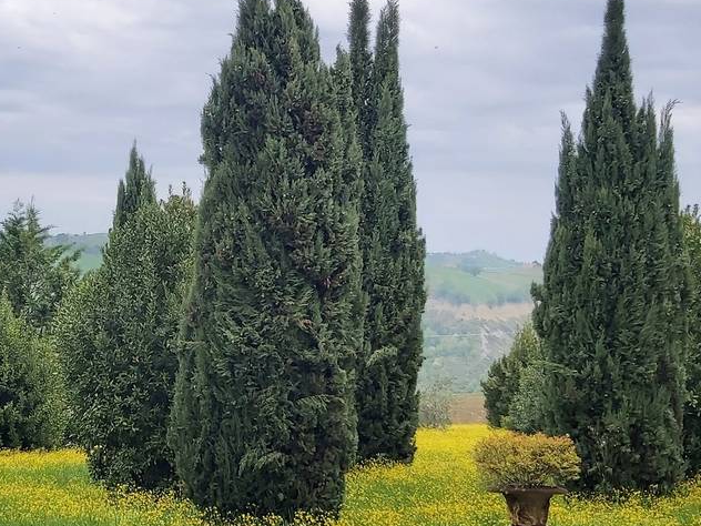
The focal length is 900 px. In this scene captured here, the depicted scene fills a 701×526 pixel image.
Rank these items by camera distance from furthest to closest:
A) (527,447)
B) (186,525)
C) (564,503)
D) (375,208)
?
(375,208) > (564,503) > (186,525) > (527,447)

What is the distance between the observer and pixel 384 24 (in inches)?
691

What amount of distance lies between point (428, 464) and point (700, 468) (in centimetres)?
431

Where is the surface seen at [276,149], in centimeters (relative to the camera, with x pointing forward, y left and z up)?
(1009, 82, 127)

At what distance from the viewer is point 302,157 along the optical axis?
10179mm

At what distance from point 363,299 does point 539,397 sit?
160 inches

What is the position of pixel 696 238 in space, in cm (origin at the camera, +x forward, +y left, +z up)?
(1483, -571, 41)

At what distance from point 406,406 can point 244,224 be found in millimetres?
7183

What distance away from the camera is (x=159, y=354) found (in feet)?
38.6

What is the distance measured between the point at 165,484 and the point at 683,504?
6.75 meters

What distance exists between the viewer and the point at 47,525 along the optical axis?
935 centimetres

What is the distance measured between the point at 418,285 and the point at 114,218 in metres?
6.14

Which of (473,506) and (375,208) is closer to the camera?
(473,506)

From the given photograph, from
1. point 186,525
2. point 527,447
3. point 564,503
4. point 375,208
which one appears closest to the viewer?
point 527,447

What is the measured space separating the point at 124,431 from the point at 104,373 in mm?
805

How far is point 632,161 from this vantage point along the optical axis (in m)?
12.9

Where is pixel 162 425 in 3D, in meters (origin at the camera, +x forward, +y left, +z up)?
(11.72, 2.43, -2.10)

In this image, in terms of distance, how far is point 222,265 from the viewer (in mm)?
10045

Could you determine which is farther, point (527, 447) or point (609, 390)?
point (609, 390)

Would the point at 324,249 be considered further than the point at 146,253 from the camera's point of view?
No

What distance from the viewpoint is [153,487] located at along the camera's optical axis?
11791 mm

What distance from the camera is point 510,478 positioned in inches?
302

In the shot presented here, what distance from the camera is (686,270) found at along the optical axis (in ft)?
42.3
